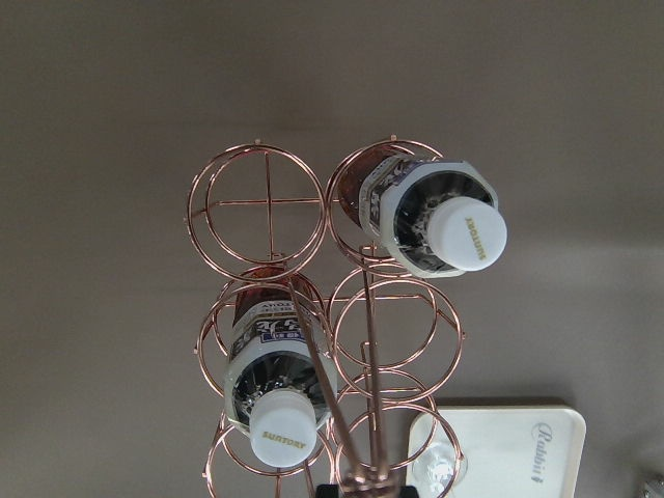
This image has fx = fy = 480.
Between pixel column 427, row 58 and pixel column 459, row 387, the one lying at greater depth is pixel column 459, row 387.
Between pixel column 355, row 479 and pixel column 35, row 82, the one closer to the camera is pixel column 355, row 479.
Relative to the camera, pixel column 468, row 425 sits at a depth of six hundred twelve millimetres.
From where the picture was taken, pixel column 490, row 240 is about one hundred ninety-eight millimetres away.
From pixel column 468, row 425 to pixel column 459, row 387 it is fifty-nine millimetres.
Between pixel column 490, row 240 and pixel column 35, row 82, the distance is four hundred seventy-five millimetres.
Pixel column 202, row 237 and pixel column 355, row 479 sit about three hundred eighty-eight millimetres from each other.
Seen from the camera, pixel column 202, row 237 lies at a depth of five hundred twenty-two millimetres.
